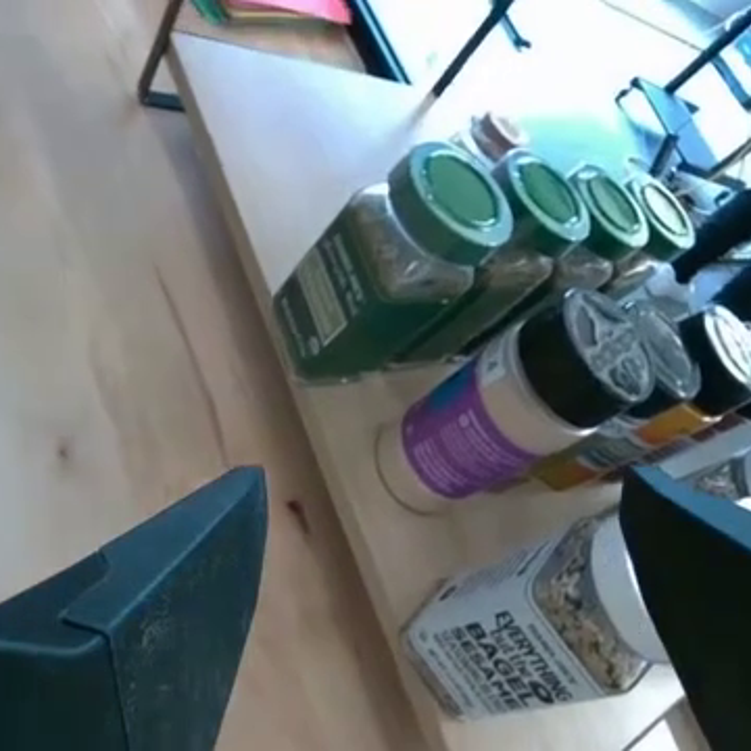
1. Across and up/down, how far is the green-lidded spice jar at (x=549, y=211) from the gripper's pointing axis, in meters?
right: 0.053 meters and up: 0.024 meters
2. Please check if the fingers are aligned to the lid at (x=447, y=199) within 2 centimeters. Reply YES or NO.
NO
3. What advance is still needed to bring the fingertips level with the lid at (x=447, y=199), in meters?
0.134 meters
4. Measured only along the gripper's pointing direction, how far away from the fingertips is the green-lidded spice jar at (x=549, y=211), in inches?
6.6 inches
